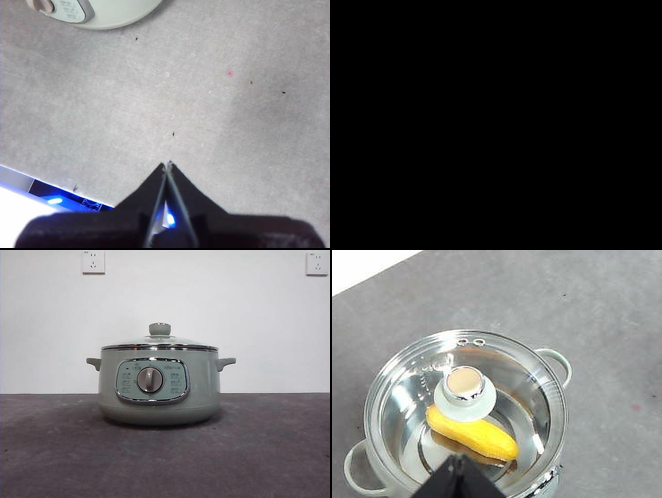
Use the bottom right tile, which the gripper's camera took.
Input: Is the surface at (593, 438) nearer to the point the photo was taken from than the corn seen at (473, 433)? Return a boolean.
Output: false
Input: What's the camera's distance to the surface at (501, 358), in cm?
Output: roughly 53.5 centimetres
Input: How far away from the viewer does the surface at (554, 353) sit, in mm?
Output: roughly 559 millimetres
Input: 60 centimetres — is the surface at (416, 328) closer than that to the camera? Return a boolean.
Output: false
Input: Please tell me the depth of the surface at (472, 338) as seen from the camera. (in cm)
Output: roughly 54.0 centimetres
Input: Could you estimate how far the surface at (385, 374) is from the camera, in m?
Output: roughly 0.506 metres
